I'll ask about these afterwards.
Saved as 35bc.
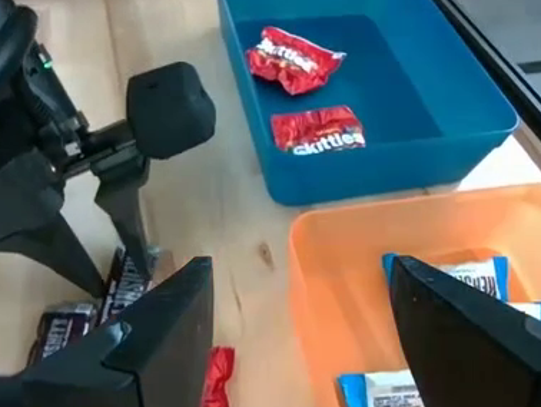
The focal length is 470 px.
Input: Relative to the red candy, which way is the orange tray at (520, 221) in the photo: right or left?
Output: Right
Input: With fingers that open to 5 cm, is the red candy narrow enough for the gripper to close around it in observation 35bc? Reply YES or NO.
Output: NO
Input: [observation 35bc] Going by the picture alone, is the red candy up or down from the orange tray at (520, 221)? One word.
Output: Up
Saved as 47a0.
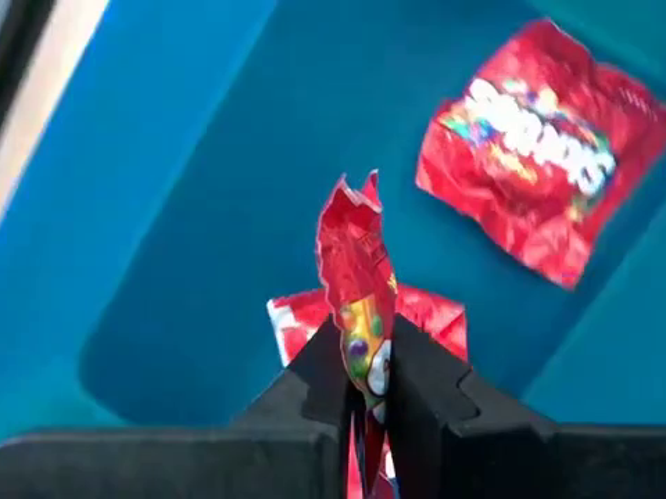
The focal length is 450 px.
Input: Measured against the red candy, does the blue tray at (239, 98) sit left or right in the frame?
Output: Left
